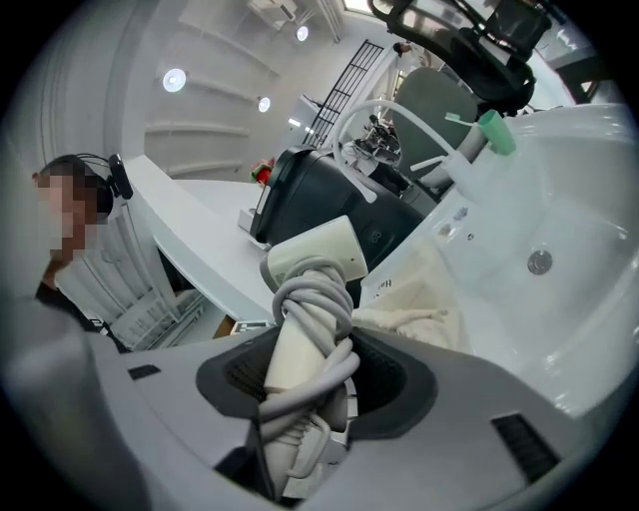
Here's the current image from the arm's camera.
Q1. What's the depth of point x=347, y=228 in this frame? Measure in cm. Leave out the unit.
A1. 12.1

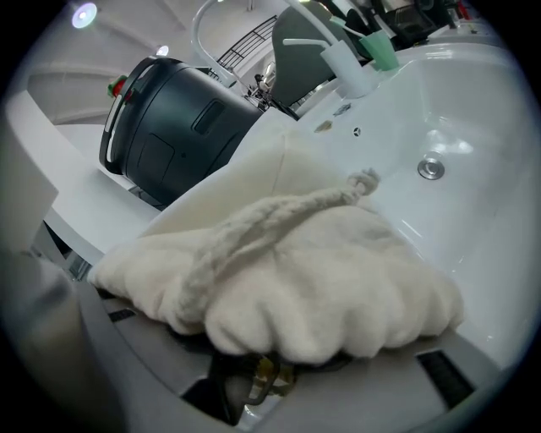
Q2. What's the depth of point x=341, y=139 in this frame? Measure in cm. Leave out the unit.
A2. 18.9

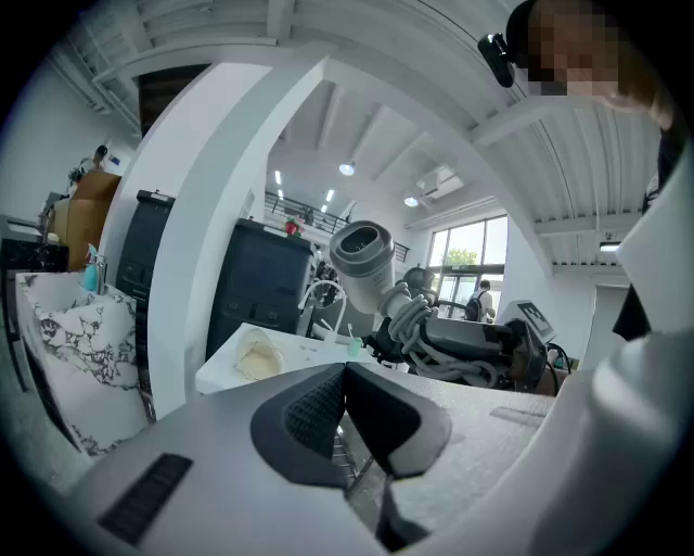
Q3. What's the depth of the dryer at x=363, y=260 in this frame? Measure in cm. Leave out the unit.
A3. 16.8

